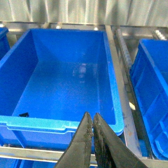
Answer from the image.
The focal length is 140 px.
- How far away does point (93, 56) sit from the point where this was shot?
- 0.726 meters.
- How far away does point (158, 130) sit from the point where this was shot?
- 0.376 meters.
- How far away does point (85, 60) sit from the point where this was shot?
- 0.738 meters.
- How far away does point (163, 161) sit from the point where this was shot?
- 0.364 meters.
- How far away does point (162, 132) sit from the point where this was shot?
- 0.357 meters.
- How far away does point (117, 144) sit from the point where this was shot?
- 0.069 meters.
